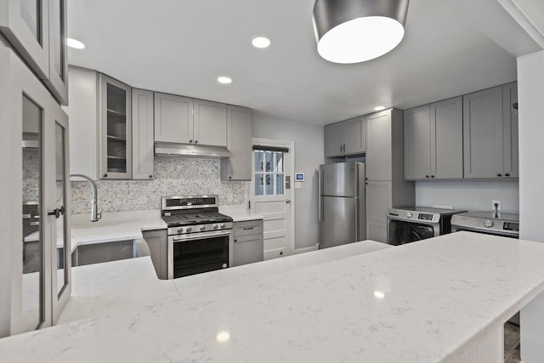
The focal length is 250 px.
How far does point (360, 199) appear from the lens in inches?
143

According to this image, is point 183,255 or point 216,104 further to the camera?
point 216,104

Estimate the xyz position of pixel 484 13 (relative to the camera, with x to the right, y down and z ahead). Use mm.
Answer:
(991, -783, 1168)

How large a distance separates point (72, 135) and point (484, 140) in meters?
4.12

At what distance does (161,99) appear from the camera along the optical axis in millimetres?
2854

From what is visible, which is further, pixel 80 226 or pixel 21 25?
pixel 80 226

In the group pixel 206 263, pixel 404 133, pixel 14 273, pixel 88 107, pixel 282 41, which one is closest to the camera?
pixel 14 273

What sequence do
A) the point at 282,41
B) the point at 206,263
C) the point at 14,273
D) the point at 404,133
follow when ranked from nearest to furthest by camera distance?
the point at 14,273
the point at 282,41
the point at 206,263
the point at 404,133

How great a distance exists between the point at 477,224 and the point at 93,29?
11.8 ft

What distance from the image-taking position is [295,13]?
152 cm

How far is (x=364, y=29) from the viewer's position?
3.33ft

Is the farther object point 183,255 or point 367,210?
point 367,210

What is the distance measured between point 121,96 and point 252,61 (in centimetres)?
148

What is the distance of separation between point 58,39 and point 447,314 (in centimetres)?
110

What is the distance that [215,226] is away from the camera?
285cm

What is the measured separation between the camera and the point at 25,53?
1.46 feet

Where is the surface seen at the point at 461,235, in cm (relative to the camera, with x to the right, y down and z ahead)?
(87, 25, 115)

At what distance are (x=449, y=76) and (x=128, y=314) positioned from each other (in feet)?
9.89

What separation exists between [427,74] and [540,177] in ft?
4.32

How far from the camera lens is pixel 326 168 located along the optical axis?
4051mm

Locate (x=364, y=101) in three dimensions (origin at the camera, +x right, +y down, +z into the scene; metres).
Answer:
(1.15, -0.99, 3.12)

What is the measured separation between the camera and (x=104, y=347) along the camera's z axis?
14.3 inches

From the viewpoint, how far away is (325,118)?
158 inches
